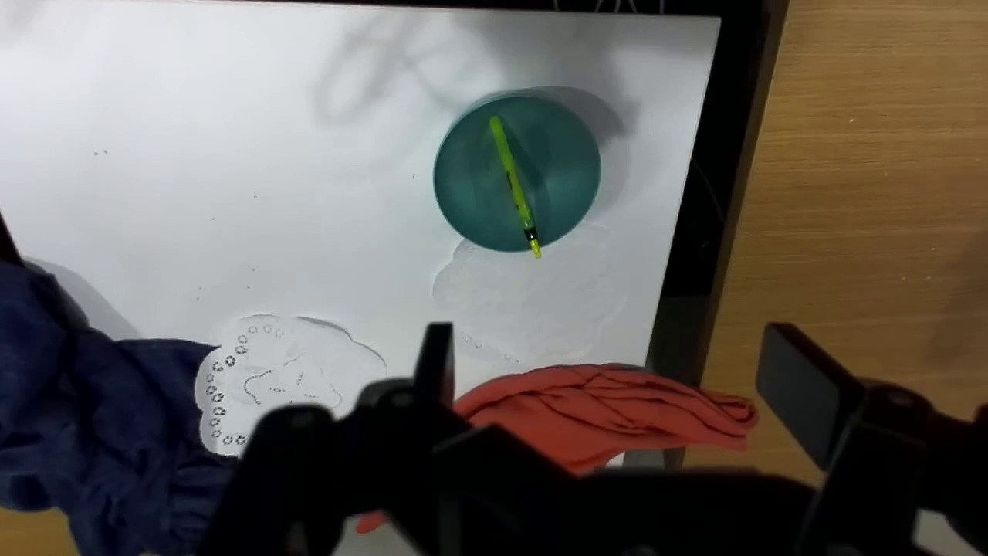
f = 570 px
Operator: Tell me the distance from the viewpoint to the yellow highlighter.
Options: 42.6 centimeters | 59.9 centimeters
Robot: 59.9 centimeters
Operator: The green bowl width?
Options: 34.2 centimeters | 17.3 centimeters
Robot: 17.3 centimeters
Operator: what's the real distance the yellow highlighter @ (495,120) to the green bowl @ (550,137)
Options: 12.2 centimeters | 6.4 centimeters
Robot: 6.4 centimeters
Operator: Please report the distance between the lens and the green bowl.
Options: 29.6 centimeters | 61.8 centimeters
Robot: 61.8 centimeters
